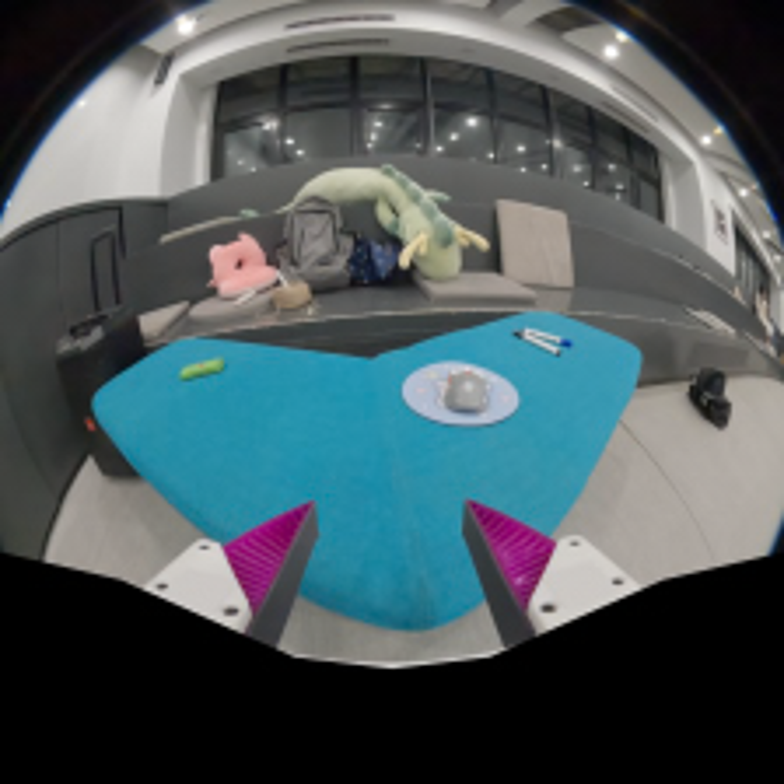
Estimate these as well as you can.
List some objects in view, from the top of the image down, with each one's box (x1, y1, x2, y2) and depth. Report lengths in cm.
1. green dragon plush toy: [276, 164, 490, 280], 114.9 cm
2. gray backpack: [276, 196, 354, 290], 118.2 cm
3. gray cushion: [497, 200, 574, 287], 135.6 cm
4. pink plush toy: [206, 234, 276, 298], 123.4 cm
5. dark blue bag: [350, 234, 402, 284], 125.5 cm
6. gray cushion: [413, 273, 536, 304], 113.1 cm
7. gray round object: [189, 294, 273, 326], 102.3 cm
8. gray cushion: [140, 301, 189, 343], 96.4 cm
9. green marker: [178, 357, 224, 382], 60.9 cm
10. gray round object: [402, 360, 518, 427], 51.7 cm
11. gray round object: [441, 371, 490, 413], 45.7 cm

